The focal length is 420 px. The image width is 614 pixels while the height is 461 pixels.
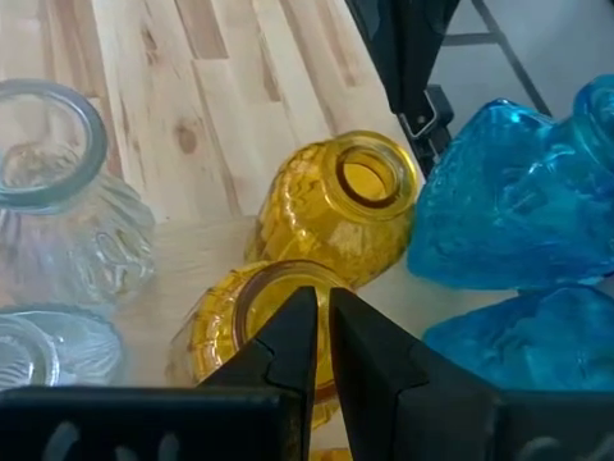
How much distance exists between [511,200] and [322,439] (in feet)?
0.46

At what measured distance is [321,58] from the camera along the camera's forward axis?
19.96 inches

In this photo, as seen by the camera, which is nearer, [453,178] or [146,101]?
[453,178]

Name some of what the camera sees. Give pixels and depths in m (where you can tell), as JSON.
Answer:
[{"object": "clear vase", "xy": [39, 192]}, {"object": "teal vases", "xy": [530, 192], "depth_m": 0.168}, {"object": "shelf", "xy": [197, 243], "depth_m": 0.218}]

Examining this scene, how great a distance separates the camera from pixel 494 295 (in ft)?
0.86

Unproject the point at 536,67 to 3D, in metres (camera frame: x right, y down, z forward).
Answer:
(1.190, -0.847, 2.194)

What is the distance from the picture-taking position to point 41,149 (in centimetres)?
10.5

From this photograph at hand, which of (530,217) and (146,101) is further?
(146,101)

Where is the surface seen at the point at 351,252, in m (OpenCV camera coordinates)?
(0.016, 0.008, 0.153)

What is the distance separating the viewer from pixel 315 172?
153mm

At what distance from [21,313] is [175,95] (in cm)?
35.6

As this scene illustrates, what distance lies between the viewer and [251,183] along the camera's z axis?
409 mm

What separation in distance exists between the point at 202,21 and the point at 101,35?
114 millimetres

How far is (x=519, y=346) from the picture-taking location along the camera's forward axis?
0.16 metres

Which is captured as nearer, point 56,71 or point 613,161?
point 613,161

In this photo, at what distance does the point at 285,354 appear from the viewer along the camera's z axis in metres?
0.07

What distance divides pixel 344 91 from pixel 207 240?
33.8 cm

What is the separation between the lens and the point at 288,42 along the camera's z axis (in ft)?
1.65
